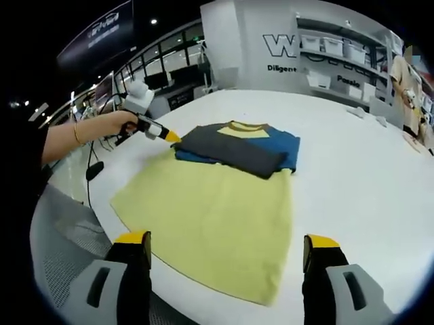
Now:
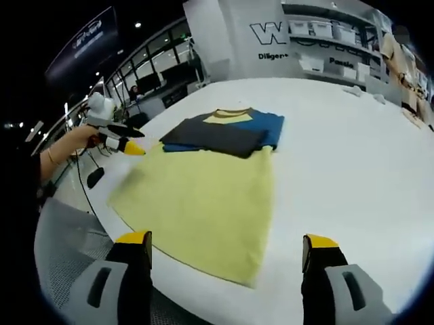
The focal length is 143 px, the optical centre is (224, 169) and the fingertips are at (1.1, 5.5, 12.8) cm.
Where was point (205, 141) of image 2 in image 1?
[223, 154]
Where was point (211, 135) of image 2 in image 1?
[229, 149]
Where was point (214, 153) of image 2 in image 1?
[232, 169]
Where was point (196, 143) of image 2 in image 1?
[212, 156]
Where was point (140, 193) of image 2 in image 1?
[145, 196]
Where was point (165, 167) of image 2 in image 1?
[176, 175]
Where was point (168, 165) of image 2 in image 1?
[180, 174]
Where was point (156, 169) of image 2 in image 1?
[166, 176]
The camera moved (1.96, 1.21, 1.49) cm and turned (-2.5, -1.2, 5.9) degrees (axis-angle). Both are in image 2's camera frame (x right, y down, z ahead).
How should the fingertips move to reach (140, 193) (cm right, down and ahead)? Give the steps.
In image 1: (145, 196)
Lens distortion: too large to triangulate
Depth: about 26.5 cm
Right of the camera: about -18.0 cm
Down from the camera: about 5.3 cm
Offset = (right, down, depth) - fingertips = (-18.0, 5.3, 26.5) - (1.1, 5.5, 12.8) = (-19.1, -0.2, 13.7) cm
Between the fingers? no
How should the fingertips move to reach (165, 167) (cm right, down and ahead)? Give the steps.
In image 1: (176, 175)
Lens distortion: too large to triangulate
Depth: about 30.9 cm
Right of the camera: about -13.8 cm
Down from the camera: about -0.4 cm
Offset = (right, down, depth) - fingertips = (-13.8, -0.4, 30.9) - (1.1, 5.5, 12.8) = (-14.9, -5.9, 18.1) cm
Between the fingers? no
